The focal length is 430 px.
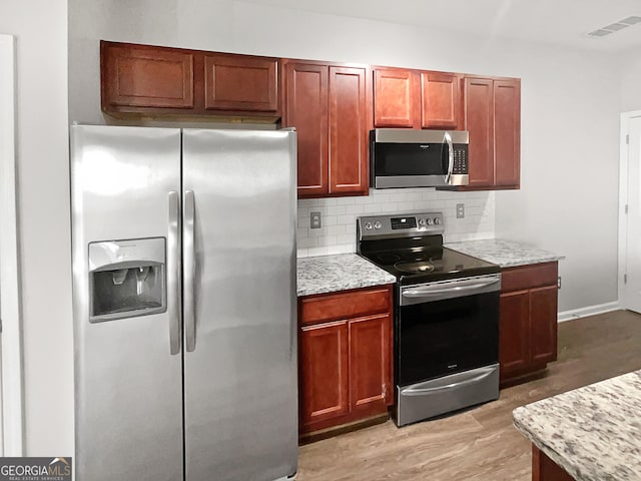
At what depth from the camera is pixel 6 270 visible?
6.23ft

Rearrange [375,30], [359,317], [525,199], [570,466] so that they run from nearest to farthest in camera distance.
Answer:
1. [570,466]
2. [359,317]
3. [375,30]
4. [525,199]

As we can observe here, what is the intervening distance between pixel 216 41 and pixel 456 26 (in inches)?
75.1

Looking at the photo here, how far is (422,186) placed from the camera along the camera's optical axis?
298 cm

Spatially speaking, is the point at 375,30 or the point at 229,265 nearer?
the point at 229,265

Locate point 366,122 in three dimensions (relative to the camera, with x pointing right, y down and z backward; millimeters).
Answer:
(304, -784, -2896)

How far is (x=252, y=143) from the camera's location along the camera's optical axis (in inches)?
79.8

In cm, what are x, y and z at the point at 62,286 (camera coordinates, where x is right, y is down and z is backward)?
(-119, 21, -200)

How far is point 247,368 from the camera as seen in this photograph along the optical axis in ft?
6.87

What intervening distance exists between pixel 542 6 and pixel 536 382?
271 cm

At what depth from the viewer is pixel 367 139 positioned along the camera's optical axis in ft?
9.53

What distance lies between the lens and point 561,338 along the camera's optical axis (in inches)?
158

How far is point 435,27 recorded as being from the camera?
348cm

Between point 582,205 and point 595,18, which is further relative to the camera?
point 582,205

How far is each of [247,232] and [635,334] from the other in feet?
13.0

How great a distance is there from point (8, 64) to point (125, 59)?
0.65 m

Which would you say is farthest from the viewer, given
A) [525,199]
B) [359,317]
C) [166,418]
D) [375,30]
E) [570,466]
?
[525,199]

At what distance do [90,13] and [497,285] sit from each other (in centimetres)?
300

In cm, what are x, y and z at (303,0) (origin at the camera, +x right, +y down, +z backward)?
(-11, -158, -286)

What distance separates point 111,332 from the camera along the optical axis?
184cm

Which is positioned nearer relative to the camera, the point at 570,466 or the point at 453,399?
the point at 570,466

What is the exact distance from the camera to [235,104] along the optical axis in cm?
259

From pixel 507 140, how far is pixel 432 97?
76 cm
